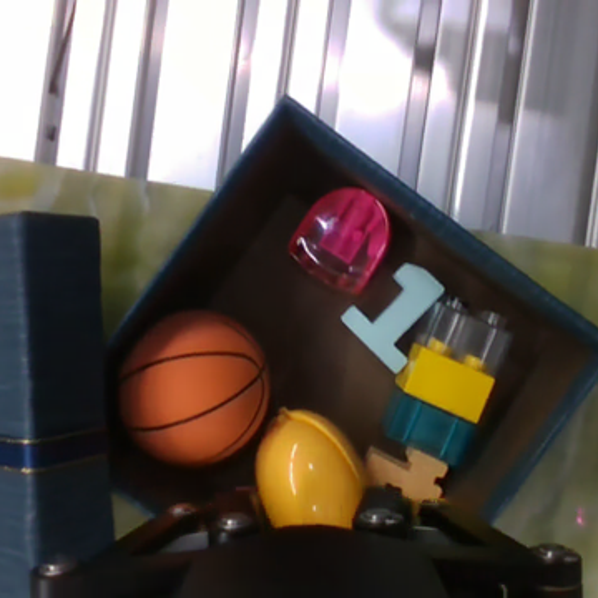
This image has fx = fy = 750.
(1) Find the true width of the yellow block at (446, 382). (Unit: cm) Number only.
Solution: 1.9
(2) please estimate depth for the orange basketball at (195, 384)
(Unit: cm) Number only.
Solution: 27.3
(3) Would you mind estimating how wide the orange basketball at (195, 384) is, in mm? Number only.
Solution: 58
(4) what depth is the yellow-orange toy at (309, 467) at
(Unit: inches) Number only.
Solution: 11.7
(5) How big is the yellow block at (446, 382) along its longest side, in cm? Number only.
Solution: 3.4
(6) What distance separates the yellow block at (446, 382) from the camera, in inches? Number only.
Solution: 11.8
